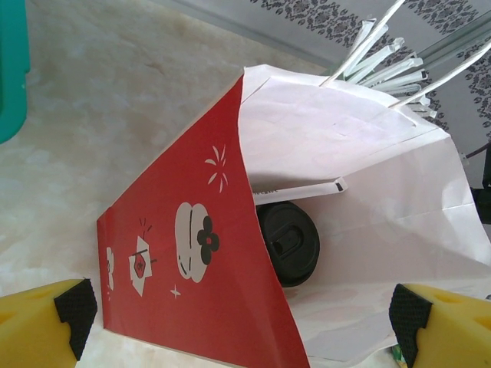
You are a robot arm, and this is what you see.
- from the fingertips, is the teal basket at <14, 40> under 0.5 m away
- Yes
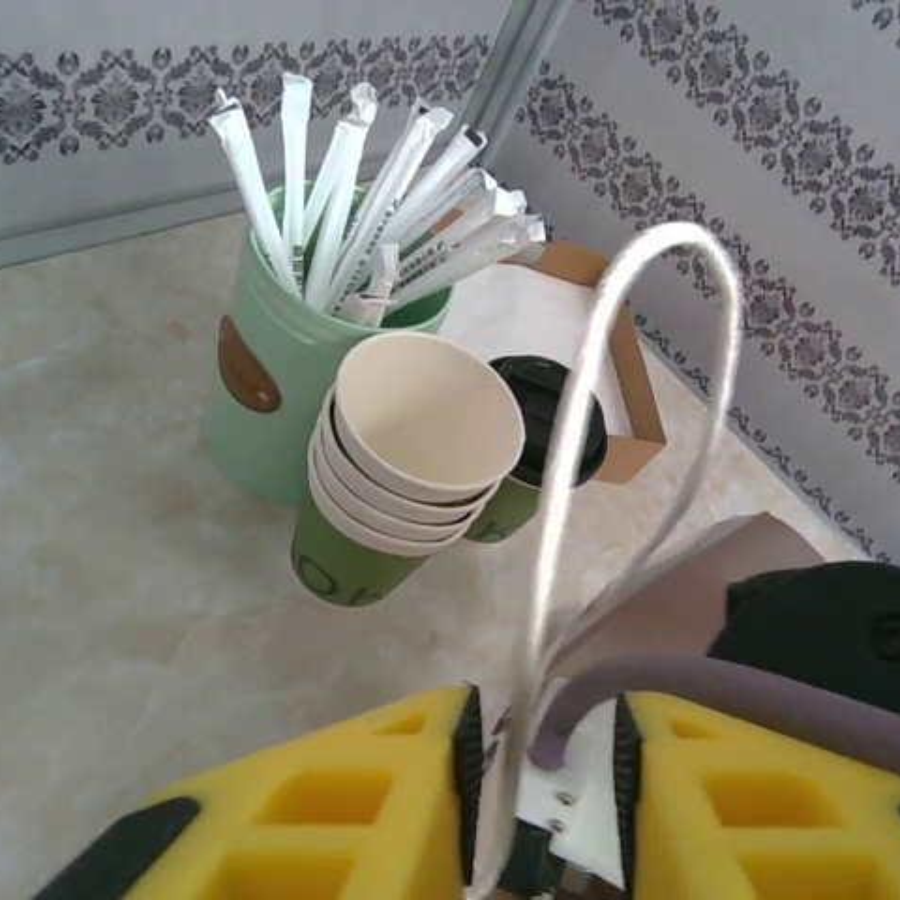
- from the fingertips, is the small paper cup at <430, 420> under 0.1 m away
- No
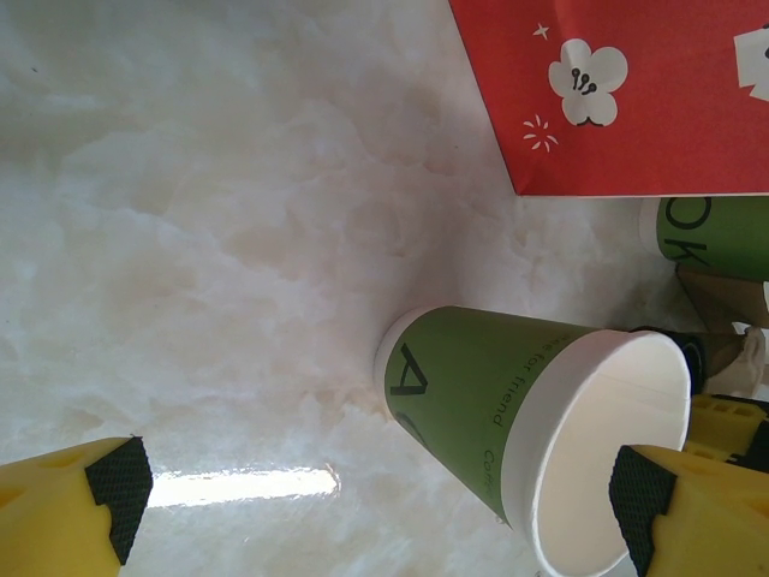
- from the fingertips, is the paper cup at <526, 405> under 0.04 m away
- No
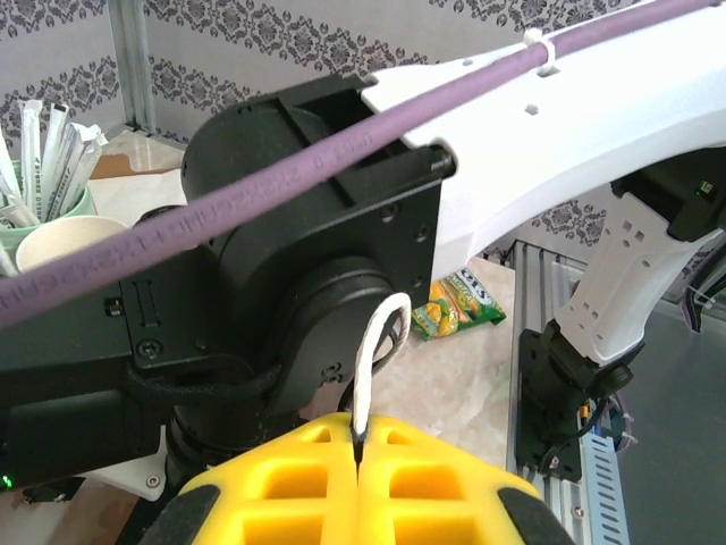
- from the fingertips, is the small paper cup at <66, 235> under 0.3 m away
- No
